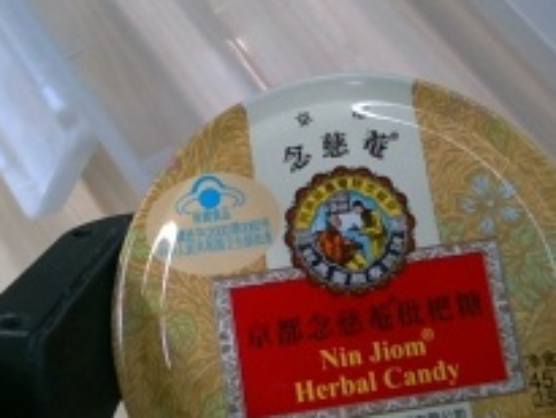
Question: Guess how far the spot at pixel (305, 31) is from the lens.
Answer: 0.304 m

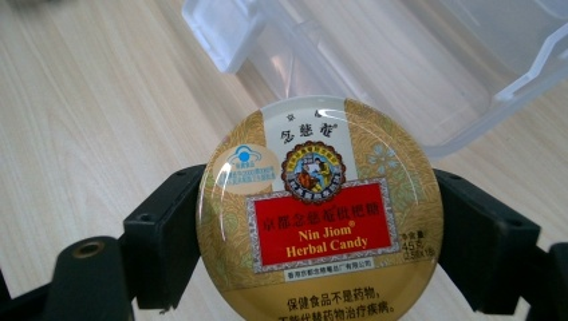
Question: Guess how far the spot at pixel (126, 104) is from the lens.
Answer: 0.249 m

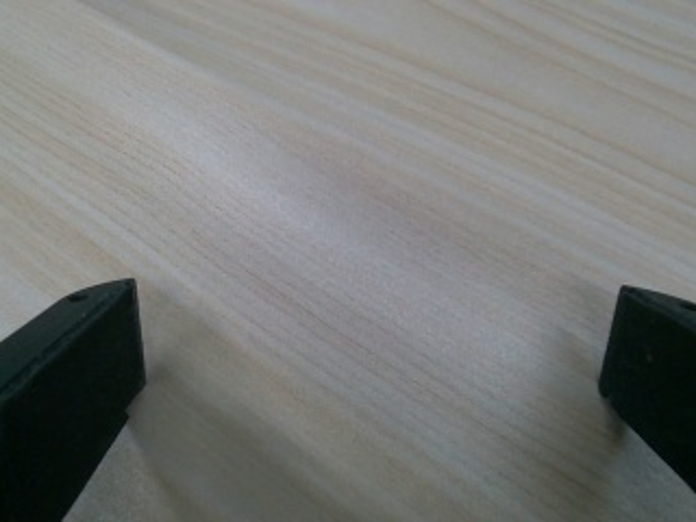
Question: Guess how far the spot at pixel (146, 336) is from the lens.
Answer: 0.100 m

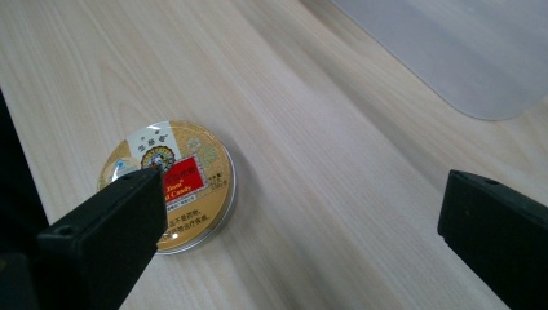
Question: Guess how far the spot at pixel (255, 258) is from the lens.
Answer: 0.148 m

